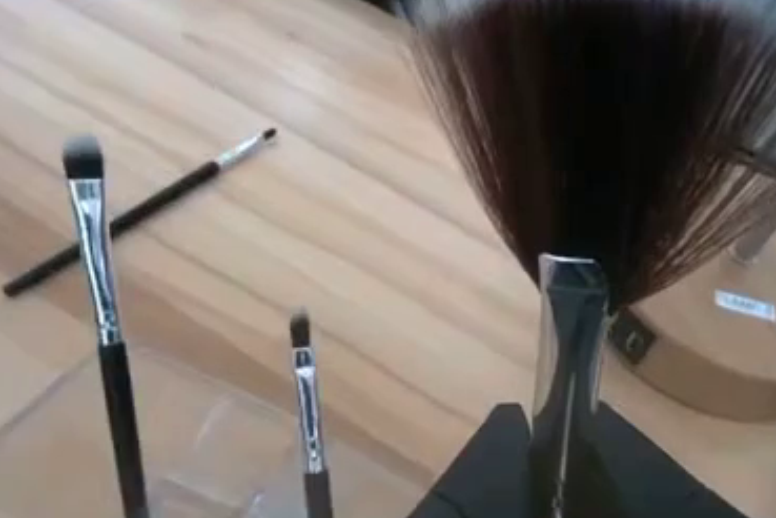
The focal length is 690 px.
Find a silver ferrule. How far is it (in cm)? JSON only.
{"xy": [575, 289], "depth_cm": 8.7}
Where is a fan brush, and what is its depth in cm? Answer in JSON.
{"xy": [621, 72], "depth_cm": 8.5}
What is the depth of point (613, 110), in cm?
8.6
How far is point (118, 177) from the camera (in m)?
0.313
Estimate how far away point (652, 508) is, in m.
0.071
